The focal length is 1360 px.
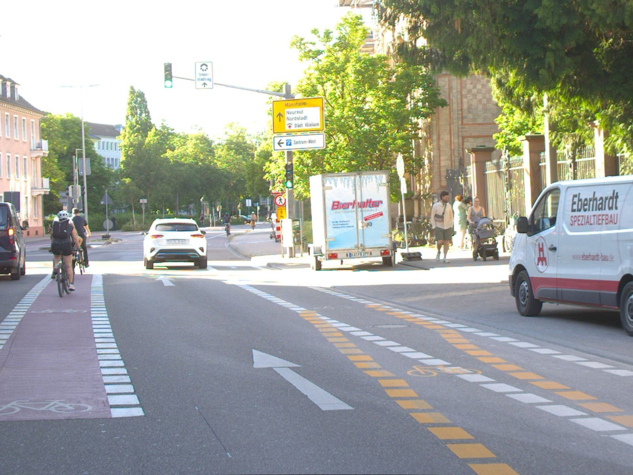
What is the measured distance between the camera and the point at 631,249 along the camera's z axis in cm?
1634

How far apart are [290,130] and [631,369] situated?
103 feet

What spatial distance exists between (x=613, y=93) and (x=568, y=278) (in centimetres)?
1126

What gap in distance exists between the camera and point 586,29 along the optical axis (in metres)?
26.4

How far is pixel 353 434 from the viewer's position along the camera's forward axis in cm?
956

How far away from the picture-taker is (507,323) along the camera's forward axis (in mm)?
18587

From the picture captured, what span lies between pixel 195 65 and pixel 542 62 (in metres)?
18.7

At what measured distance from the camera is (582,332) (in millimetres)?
16992

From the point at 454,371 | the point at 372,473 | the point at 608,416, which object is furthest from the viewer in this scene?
the point at 454,371

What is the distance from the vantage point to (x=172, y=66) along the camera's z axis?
43.8 m

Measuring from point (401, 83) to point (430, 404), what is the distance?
35993 mm

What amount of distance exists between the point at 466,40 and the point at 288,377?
1463cm

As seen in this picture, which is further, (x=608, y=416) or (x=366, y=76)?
(x=366, y=76)

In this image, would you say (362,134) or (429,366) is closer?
(429,366)

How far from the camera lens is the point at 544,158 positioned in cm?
3552

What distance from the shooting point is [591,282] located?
17.5m

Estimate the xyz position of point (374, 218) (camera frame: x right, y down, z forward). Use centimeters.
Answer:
(150, -49, 3533)

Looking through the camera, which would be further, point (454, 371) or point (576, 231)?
point (576, 231)

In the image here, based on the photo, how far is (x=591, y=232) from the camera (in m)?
17.5

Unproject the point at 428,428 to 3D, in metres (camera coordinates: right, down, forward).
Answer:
(0.81, 1.38, 9.82)

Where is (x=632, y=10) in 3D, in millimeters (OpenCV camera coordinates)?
(6006, -4279, 25697)

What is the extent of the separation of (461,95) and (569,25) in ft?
67.6

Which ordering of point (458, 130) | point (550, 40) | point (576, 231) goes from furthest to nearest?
point (458, 130) → point (550, 40) → point (576, 231)
